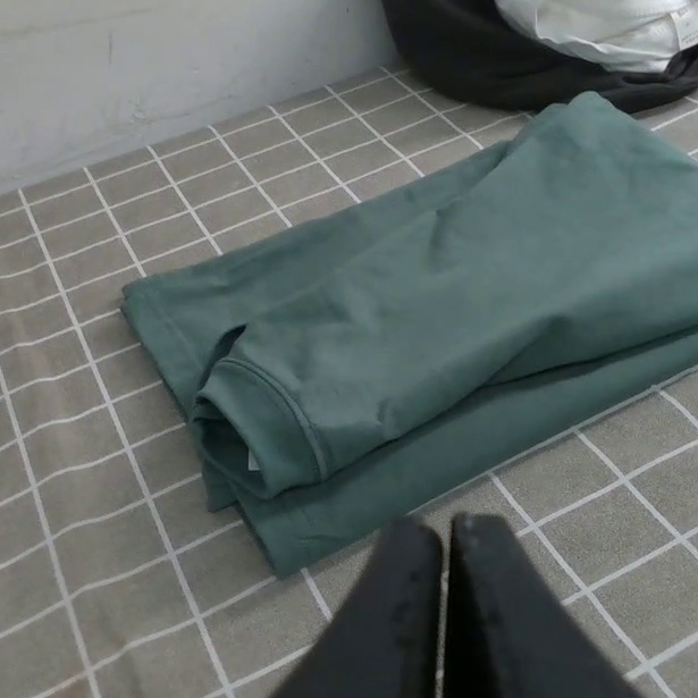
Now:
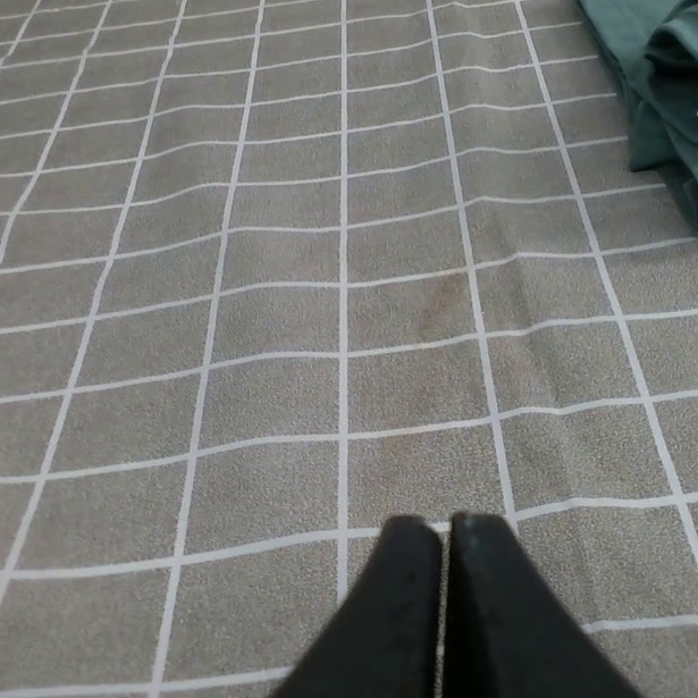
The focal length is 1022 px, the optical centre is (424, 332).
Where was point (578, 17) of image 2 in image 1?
[136, 340]
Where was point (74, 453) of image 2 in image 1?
out of view
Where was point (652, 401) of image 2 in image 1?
out of view
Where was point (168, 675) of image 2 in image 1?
out of view
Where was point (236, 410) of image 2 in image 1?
out of view
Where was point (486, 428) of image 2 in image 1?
out of view
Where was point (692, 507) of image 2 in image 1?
out of view
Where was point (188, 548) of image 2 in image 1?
out of view
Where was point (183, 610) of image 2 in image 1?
out of view
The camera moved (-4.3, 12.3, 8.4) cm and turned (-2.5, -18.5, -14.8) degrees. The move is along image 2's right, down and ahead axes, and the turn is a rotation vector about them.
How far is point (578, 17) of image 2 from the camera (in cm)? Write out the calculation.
Match in image 1: (136, 340)
Lens distortion: small
With the camera's turn undone = (136, 340) rotated by (2.5, 18.5, 14.8) degrees = (482, 266)
Parallax in y = 266 − 17 = 249 px
Pixels from centre = 266 − 332 = -66 px
Depth = (focal length × move down − pixels from centre × move ahead) / parallax = (1022 × 12.3 − (-66) × 8.4) / 249 = (12570.6 − (-554.4)) / 249 = 13125 / 249 = 52.7 cm
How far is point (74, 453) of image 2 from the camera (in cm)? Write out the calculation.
Match in image 1: out of view, so can't triangulate
Estimated depth ≈ 31.7 cm
